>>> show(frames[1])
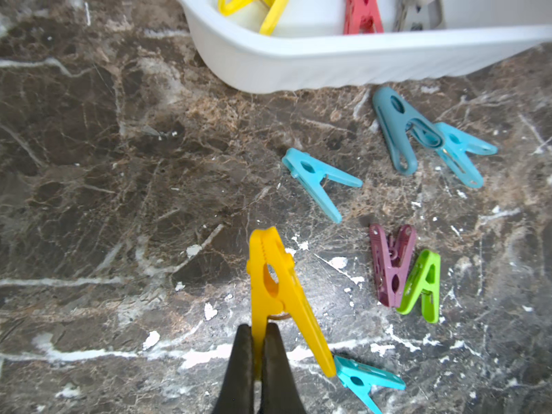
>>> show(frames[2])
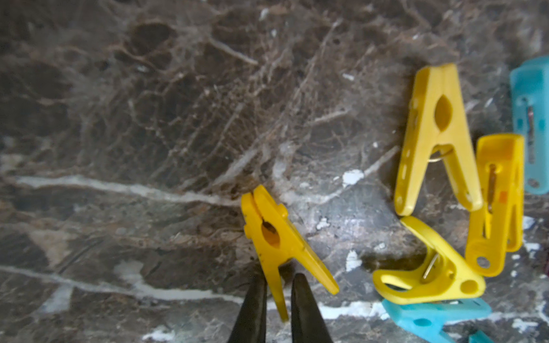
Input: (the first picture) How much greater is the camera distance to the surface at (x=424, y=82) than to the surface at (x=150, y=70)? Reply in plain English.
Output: 5.1 centimetres more distance.
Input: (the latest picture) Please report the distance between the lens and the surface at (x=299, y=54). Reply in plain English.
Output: 7.8 centimetres from the camera.
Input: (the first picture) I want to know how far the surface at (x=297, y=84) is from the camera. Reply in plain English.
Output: The camera is 13.8 centimetres from the surface at (x=297, y=84).
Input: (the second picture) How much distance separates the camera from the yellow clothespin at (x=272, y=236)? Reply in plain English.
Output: The depth is 8.4 centimetres.
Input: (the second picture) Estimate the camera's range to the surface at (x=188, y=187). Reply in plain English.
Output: 8.5 centimetres, roughly.
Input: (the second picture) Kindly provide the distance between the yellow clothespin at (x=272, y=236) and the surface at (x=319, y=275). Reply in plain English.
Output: I'd say 2.4 centimetres.
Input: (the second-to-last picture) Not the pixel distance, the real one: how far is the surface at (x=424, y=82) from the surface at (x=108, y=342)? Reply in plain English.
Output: About 27.5 centimetres, straight-line.
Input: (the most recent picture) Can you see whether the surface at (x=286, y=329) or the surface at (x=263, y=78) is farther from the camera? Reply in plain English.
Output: Looks like the surface at (x=286, y=329).
